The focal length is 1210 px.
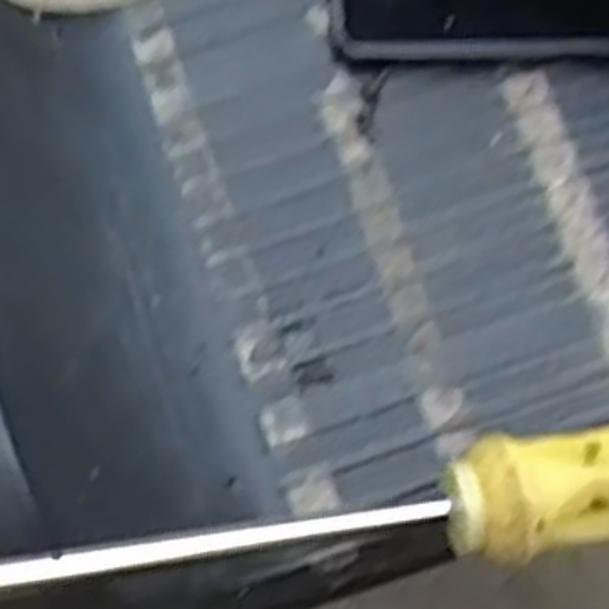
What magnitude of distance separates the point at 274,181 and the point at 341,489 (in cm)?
11.6

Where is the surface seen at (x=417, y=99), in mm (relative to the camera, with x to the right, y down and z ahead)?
(42, -76, 446)

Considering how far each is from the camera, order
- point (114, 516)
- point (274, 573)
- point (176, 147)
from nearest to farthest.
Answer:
point (114, 516) < point (274, 573) < point (176, 147)

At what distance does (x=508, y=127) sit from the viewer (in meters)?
0.446

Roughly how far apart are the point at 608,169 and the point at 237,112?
13.8 centimetres

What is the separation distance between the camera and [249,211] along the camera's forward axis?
17.60 inches

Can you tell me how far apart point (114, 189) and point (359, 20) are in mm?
112

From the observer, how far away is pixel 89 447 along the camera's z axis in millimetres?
356

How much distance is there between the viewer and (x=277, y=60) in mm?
458

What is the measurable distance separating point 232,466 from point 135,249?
0.084 m

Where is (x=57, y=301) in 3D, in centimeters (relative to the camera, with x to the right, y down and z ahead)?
(-7.6, -0.1, 37.5)

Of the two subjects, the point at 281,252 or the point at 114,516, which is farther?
the point at 281,252

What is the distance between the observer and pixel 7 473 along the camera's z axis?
313mm

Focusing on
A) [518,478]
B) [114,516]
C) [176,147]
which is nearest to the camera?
[518,478]

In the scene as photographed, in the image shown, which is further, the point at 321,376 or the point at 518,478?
the point at 321,376

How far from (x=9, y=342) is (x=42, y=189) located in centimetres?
8.0

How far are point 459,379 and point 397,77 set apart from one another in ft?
0.375

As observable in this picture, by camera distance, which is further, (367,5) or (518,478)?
(367,5)

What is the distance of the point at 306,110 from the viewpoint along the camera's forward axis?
45.4 cm

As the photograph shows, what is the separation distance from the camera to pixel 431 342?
42.8cm

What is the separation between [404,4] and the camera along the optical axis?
45.2cm

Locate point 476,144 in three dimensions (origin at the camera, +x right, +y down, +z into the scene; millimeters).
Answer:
(63, -59, 446)

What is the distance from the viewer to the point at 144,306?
427 mm
